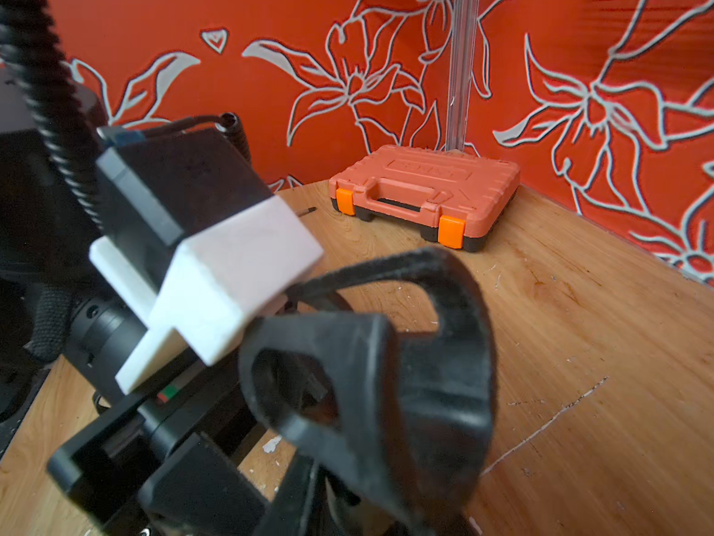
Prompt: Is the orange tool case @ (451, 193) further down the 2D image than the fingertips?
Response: No.

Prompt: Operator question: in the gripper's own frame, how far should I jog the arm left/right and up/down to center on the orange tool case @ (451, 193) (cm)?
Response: 12.3 to the right / 3.5 down

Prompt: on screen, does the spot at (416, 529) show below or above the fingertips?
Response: Below.

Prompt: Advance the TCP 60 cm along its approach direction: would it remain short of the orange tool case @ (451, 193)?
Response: No.

